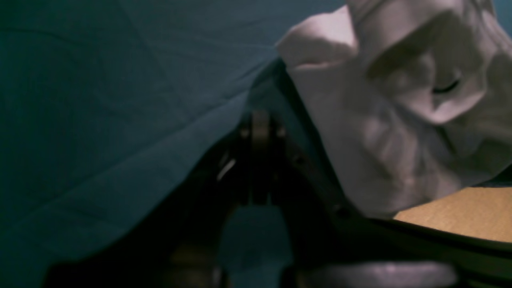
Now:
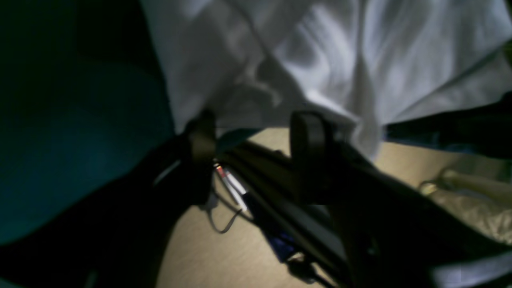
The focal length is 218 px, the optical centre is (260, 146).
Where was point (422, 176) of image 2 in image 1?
out of view
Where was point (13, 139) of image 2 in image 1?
[261, 225]
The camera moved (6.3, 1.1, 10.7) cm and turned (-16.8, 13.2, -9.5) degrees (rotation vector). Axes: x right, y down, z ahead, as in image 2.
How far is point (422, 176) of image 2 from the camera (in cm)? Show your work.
Same point in image 1: out of view, so can't triangulate
Estimated depth ≈ 134.1 cm
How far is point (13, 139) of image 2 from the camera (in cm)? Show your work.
Same point in image 1: (261, 225)
Lens distortion: too large to triangulate
Estimated depth ≈ 9.9 cm
